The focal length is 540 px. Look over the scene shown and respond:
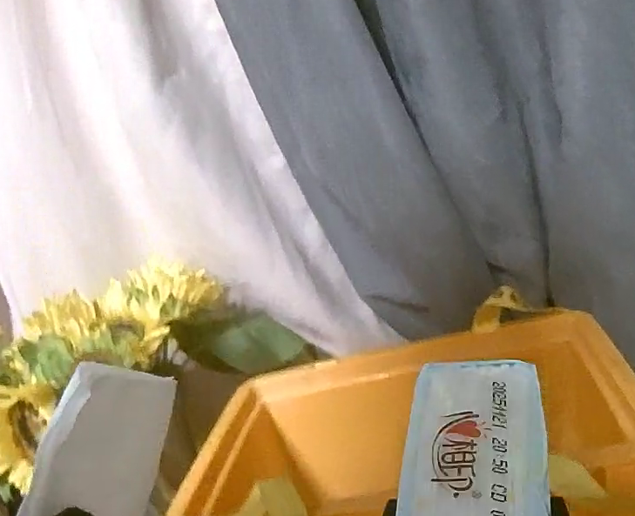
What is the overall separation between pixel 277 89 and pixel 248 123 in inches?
2.72

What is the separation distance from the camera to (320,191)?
54.4 centimetres

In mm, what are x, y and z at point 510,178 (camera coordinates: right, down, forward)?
(157, -70, 428)

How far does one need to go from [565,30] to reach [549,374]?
264 mm

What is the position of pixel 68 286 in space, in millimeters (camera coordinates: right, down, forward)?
(-263, 16, 520)

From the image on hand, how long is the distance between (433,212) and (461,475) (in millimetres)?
369

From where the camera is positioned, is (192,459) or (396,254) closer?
(192,459)

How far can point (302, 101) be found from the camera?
0.441 metres

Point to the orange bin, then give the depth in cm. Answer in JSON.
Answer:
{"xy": [327, 435], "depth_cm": 43.0}

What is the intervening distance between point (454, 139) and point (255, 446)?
28.7 cm

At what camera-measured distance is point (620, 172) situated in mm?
354

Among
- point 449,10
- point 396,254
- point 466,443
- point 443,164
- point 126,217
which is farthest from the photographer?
point 126,217

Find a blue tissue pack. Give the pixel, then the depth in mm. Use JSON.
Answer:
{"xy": [475, 479], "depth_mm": 84}

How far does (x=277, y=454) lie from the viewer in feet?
1.380

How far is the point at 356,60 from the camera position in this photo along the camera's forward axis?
0.401 meters

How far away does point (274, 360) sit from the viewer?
475 millimetres

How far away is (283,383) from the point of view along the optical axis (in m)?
0.432

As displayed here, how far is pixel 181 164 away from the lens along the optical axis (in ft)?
1.532

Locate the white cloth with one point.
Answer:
(99, 452)

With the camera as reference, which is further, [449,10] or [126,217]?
[126,217]
